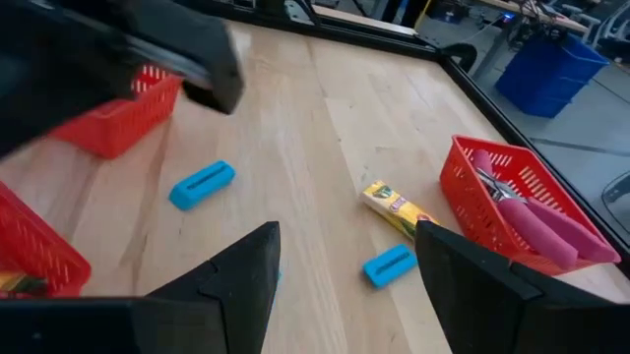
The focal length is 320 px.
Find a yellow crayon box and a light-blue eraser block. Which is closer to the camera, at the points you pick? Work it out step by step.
Yellow crayon box: at (399, 210), depth ≈ 30.1 cm
Light-blue eraser block: at (198, 187), depth ≈ 26.9 cm
Comparison: 26.9 < 30.1
Closer: light-blue eraser block
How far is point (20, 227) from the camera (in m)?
0.18
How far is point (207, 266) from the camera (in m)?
0.07
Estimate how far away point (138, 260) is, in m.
0.23
